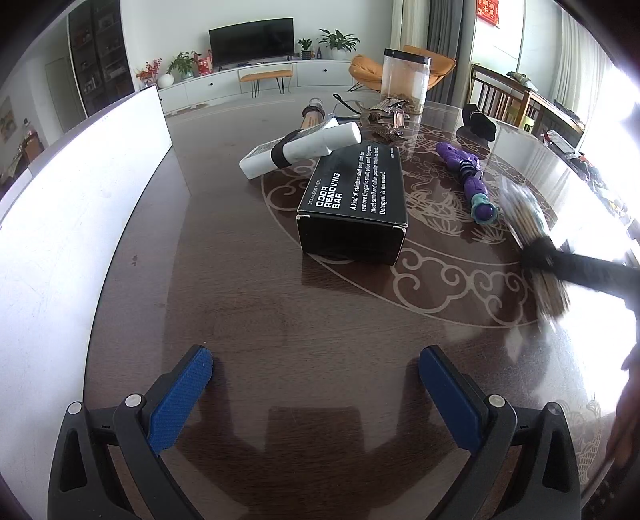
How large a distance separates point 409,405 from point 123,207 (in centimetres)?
27.1

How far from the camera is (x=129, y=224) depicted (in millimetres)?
187

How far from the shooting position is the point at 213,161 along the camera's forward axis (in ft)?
0.794

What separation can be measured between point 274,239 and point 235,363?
0.087 m

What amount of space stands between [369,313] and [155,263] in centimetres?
15.5

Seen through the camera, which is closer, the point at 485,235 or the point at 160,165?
the point at 485,235

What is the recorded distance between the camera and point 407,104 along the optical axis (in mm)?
346

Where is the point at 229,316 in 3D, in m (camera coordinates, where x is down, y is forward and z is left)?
(0.022, 0.135, 0.048)

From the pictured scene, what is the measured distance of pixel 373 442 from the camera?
0.312ft

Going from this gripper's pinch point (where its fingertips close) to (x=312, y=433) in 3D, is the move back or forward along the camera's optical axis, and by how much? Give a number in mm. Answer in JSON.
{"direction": "back", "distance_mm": 31}

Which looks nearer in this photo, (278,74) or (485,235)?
(485,235)

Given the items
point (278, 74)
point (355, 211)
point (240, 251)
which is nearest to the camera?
point (355, 211)

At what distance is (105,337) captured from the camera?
0.123 m

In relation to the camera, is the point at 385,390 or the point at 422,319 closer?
the point at 385,390

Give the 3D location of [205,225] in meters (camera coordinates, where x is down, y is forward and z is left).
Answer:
(-0.041, 0.179, 0.086)

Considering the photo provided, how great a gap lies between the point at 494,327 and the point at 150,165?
0.366 meters

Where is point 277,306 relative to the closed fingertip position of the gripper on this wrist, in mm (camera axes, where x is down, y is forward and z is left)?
(-19, 8, 20)

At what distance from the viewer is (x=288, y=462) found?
9.0 centimetres

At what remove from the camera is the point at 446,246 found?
163mm

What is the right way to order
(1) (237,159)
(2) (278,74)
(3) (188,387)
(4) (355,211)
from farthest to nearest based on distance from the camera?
1. (2) (278,74)
2. (1) (237,159)
3. (4) (355,211)
4. (3) (188,387)

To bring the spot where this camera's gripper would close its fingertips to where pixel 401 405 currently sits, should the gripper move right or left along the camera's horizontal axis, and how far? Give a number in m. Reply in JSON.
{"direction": "right", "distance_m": 0.043}

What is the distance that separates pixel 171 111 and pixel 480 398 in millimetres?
3102

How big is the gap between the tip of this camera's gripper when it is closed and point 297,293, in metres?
0.030

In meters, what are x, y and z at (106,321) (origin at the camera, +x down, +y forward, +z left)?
(0.031, 0.130, 0.149)

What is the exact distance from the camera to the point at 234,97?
201.4 cm

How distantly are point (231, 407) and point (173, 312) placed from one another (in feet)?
0.230

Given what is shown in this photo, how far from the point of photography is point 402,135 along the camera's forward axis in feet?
0.920
